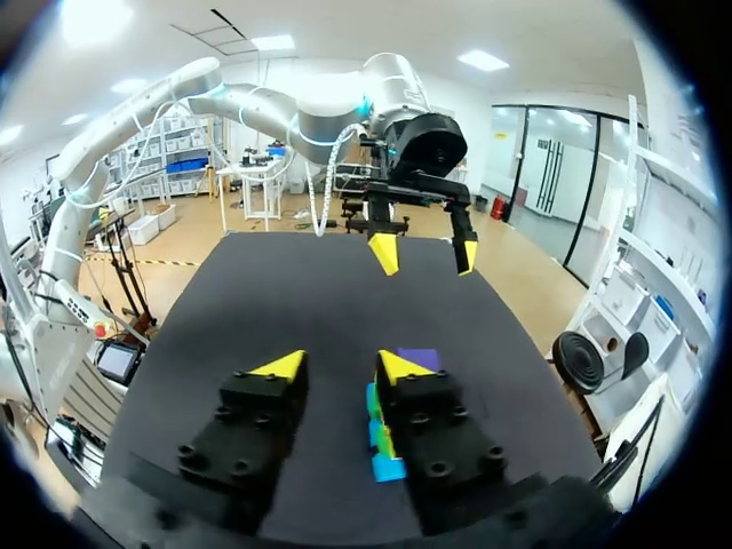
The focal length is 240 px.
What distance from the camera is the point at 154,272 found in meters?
1.673

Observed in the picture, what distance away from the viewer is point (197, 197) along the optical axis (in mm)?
3598

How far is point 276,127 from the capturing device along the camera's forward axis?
39.1 cm

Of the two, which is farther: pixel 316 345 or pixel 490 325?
pixel 490 325

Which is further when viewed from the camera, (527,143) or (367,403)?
(527,143)

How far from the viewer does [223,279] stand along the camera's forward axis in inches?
17.73

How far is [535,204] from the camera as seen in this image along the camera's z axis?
3.059 meters

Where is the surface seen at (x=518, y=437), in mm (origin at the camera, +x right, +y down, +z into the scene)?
(223, 227, 197)

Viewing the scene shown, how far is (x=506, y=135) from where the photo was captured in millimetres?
3438

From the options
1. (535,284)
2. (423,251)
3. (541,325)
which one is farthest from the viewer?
(535,284)

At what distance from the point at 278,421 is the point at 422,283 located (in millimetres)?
474

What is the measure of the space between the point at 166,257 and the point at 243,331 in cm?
226.1

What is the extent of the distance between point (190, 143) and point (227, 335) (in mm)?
4463

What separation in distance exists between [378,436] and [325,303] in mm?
259

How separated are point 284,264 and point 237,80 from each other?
4.453 m

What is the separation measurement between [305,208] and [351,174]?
913 millimetres

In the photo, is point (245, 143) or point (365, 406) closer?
point (365, 406)

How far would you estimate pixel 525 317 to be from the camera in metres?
1.577

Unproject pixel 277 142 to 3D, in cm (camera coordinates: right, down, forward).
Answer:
(-112.4, -191.7, 328.4)

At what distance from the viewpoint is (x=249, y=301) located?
0.406 metres

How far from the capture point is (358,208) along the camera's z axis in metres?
2.984

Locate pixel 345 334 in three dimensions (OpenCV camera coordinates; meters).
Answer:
(-0.006, 0.106, 0.364)

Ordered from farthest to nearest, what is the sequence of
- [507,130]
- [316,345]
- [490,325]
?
[507,130] → [490,325] → [316,345]
